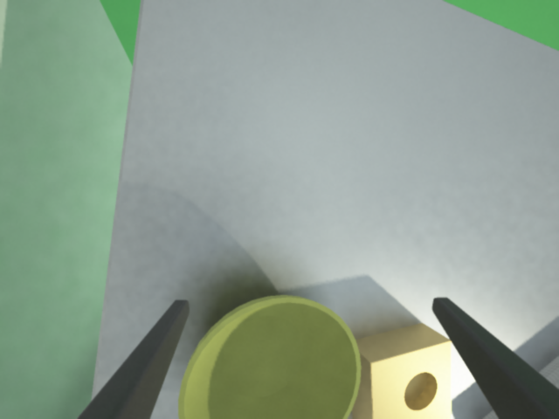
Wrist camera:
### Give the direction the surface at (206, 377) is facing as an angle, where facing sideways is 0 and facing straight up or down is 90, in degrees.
45 degrees

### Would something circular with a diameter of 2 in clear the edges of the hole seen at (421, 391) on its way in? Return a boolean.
false

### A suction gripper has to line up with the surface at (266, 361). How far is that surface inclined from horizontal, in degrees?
0 degrees

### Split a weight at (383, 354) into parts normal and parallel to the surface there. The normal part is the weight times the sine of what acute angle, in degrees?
1 degree

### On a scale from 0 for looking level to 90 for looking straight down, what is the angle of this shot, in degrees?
72 degrees

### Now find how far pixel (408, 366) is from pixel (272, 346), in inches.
4 in

